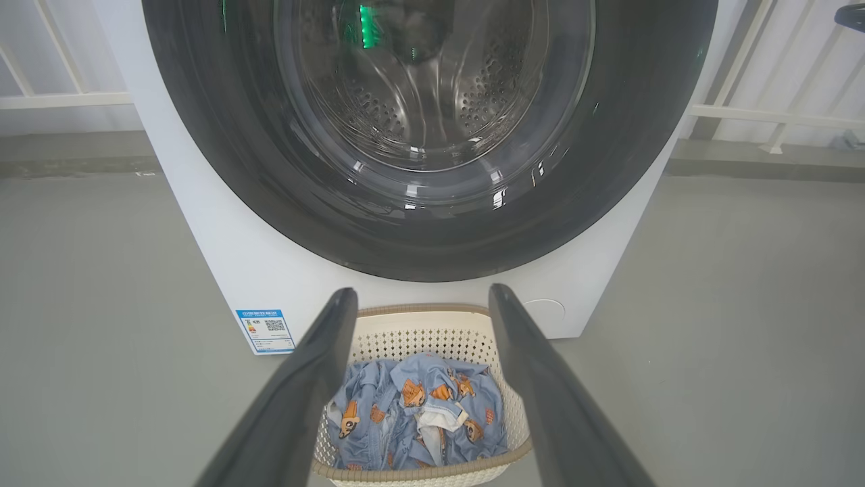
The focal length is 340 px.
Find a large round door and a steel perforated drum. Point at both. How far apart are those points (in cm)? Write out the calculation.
Large round door: at (237, 170), depth ≈ 32.8 cm
Steel perforated drum: at (419, 101), depth ≈ 37.9 cm
Gap in the image plane ≈ 19.7 cm
Depth gap = 37.9 - 32.8 = 5.1 cm
Straight-line distance = sqrt(gap in the image plane^2 + depth gap^2) = sqrt(19.7^2 + 5.1^2) = 20.3 cm
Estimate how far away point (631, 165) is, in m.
0.342
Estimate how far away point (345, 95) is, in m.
0.360
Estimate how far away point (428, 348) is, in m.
0.539
